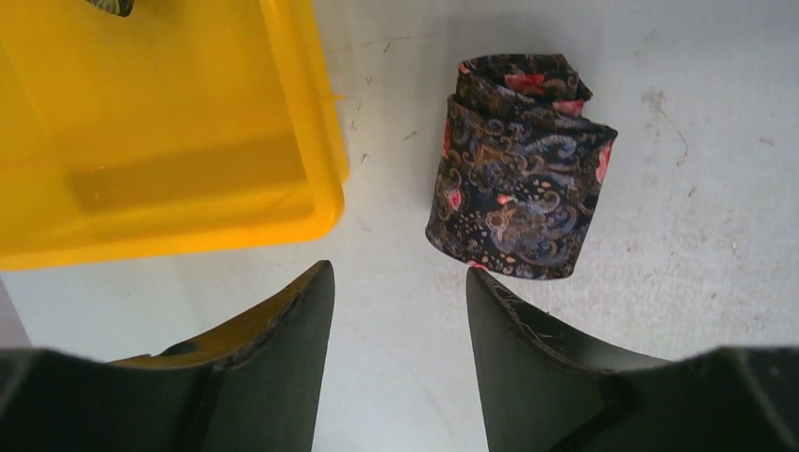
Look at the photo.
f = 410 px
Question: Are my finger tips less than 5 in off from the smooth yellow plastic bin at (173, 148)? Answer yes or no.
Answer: No

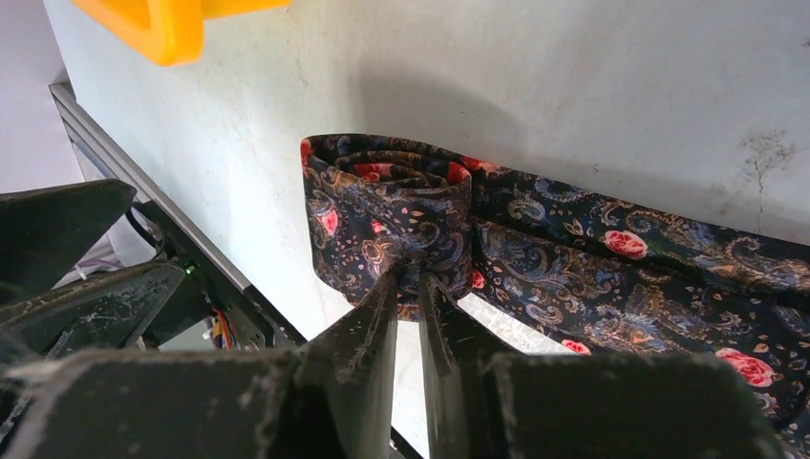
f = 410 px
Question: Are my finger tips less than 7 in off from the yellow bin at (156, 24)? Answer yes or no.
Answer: Yes

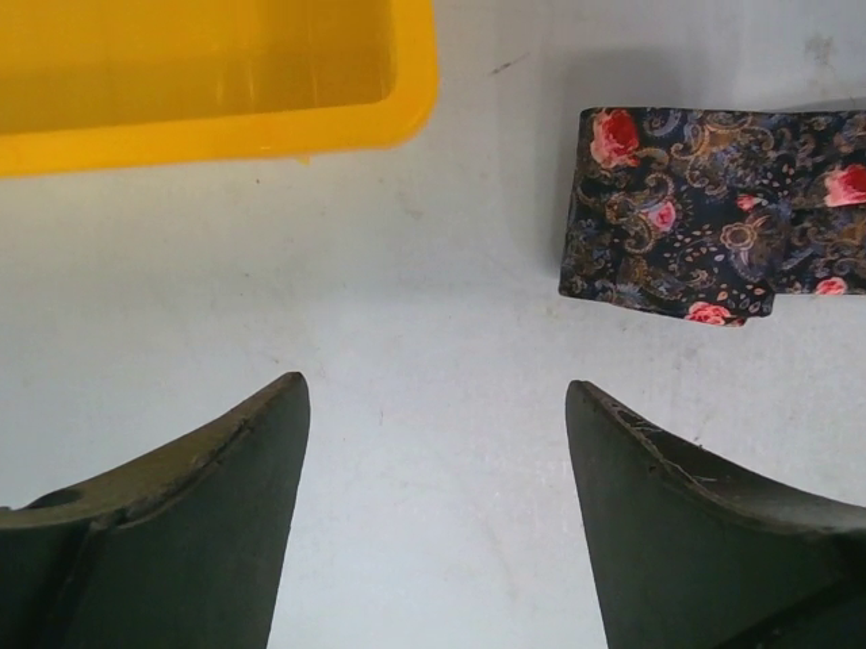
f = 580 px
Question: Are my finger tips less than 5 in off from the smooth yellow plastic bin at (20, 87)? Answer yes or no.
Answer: No

